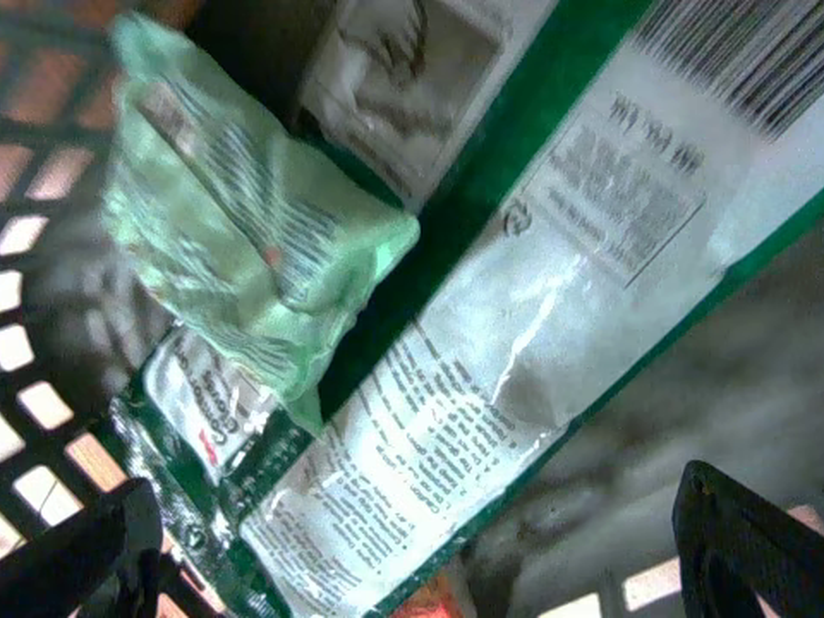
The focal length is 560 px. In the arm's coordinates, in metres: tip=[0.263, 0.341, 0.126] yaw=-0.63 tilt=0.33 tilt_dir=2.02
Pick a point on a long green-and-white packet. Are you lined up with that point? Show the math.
Long green-and-white packet: at (541, 308)
Spot straight below the gripper: (467, 368)
Gap right in the picture ≈ 0.018 m
Gap up in the picture ≈ 0.019 m
Picture right, in the arm's axes = (cos(yaw), sin(yaw)) = (cos(-0.63), sin(-0.63)) = (0.808, -0.589)
Picture up, in the arm's axes = (-sin(yaw), cos(yaw)) = (0.589, 0.808)
Move = gap right * picture right + gap up * picture up = 0.018 * (0.808, -0.589) + 0.019 * (0.589, 0.808) = (0.026, 0.005) m
Goal = tip + move = (0.263, 0.341) + (0.026, 0.005) = (0.289, 0.346) m
Distance to move = sqrt(0.026^2 + 0.005^2) = 0.026 m
Lined up (within 0.02 m)? 0.026 >= 0.02, so no
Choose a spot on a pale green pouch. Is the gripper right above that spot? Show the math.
Pale green pouch: at (241, 224)
Spot straight below the gripper: (467, 368)
Gap right in the picture ≈ -0.073 m
Gap up in the picture ≈ 0.034 m
Picture right, in the arm's axes = (cos(yaw), sin(yaw)) = (cos(-0.63), sin(-0.63)) = (0.808, -0.589)
Picture up, in the arm's axes = (-sin(yaw), cos(yaw)) = (0.589, 0.808)
Move = gap right * picture right + gap up * picture up = -0.073 * (0.808, -0.589) + 0.034 * (0.589, 0.808) = (-0.039, 0.070) m
Goal = tip + move = (0.263, 0.341) + (-0.039, 0.070) = (0.224, 0.411) m
Distance to move = sqrt((-0.039)^2 + 0.070^2) = 0.080 m
Lined up (within 0.02 m)? 0.080 >= 0.02, so no
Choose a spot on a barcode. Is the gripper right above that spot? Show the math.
Barcode: at (781, 62)
Spot straight below the gripper: (467, 368)
Gap right in the picture ≈ 0.061 m
Gap up in the picture ≈ 0.076 m
Picture right, in the arm's axes = (cos(yaw), sin(yaw)) = (cos(-0.63), sin(-0.63)) = (0.808, -0.589)
Picture up, in the arm's axes = (-sin(yaw), cos(yaw)) = (0.589, 0.808)
Move = gap right * picture right + gap up * picture up = 0.061 * (0.808, -0.589) + 0.076 * (0.589, 0.808) = (0.094, 0.025) m
Goal = tip + move = (0.263, 0.341) + (0.094, 0.025) = (0.357, 0.366) m
Distance to move = sqrt(0.094^2 + 0.025^2) = 0.097 m
Lined up (within 0.02 m)? 0.097 >= 0.02, so no
